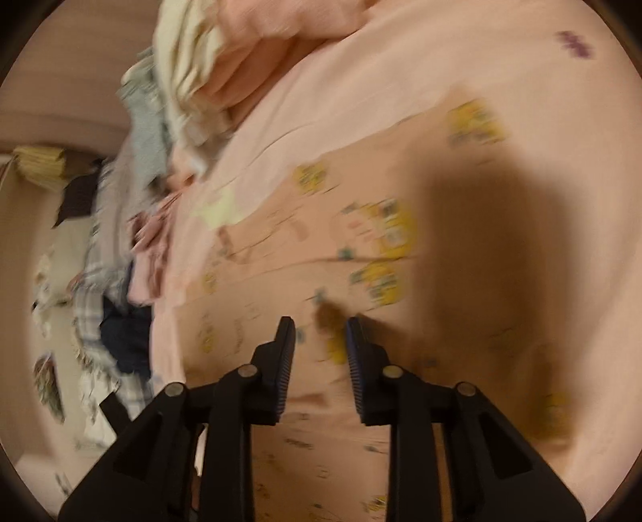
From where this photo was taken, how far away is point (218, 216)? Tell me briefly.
The distance between the lens and point (218, 216) is 10.1 inches.

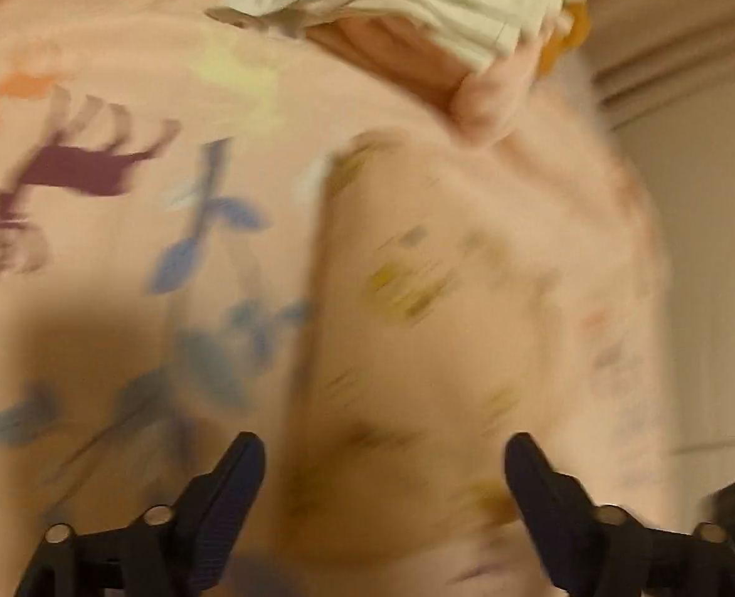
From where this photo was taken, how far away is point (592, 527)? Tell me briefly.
The distance between the lens and point (592, 527) is 2.4 inches.

